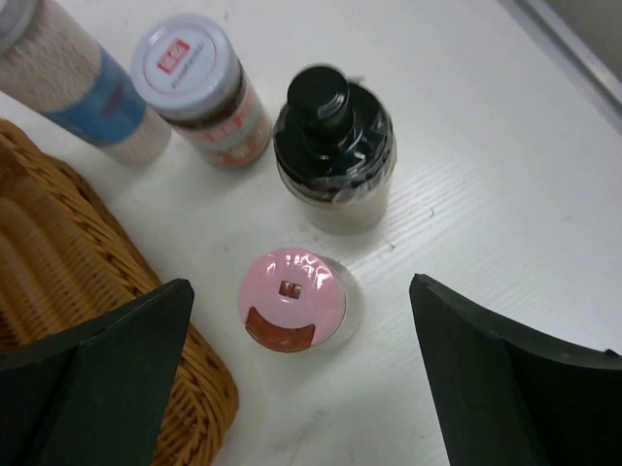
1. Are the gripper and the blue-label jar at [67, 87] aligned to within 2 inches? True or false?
false
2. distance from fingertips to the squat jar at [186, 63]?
6 inches
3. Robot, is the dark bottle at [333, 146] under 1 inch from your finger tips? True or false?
false
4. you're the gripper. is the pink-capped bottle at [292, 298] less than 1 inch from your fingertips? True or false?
true
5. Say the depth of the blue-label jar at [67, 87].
9 inches
